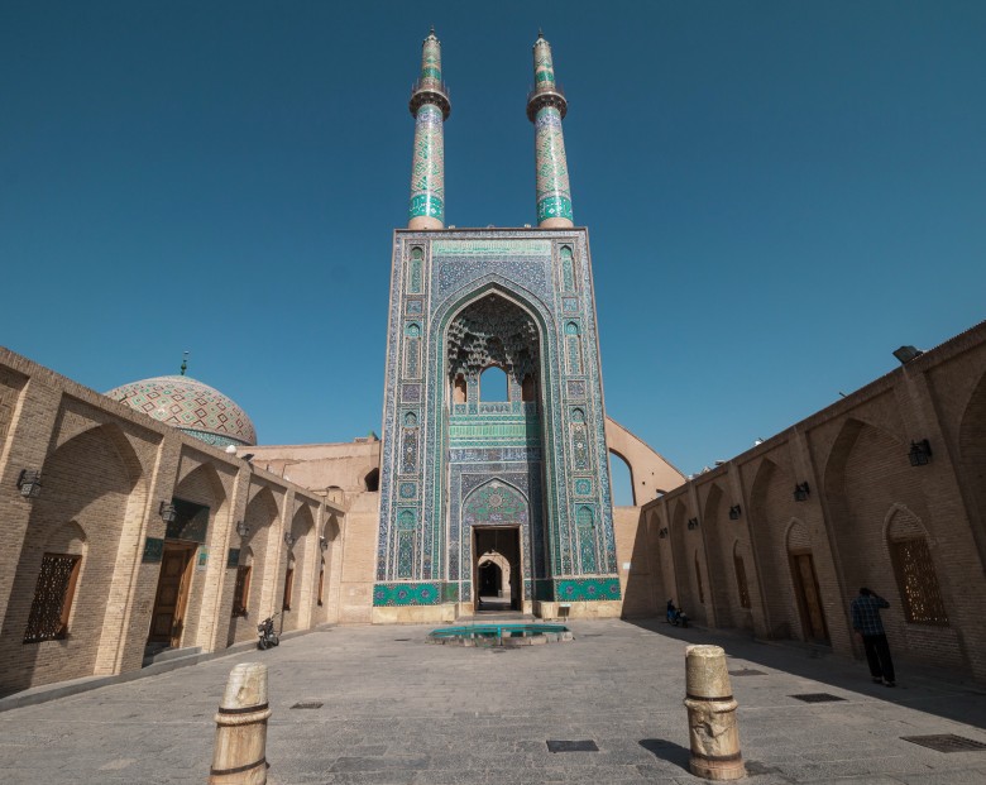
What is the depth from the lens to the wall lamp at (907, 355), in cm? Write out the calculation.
Edges: (892, 354), (922, 351)
True size across the line of sight ≈ 36.6 cm
Size in pixels = √((922 - 892)² + (354 - 351)²) = 30 px
Focal length ≈ 560 px
Distance = focal length × true size / size in pixels = 560 × 36.6 / 30 = 683.2 cm
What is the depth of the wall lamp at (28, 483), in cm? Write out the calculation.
Edges: (28, 469), (28, 498)
True size across the line of sight ≈ 32.8 cm
Size in pixels = 498 - 469 = 29 px
Distance = focal length × true size / size in pixels = 560 × 32.8 / 29 = 633.4 cm
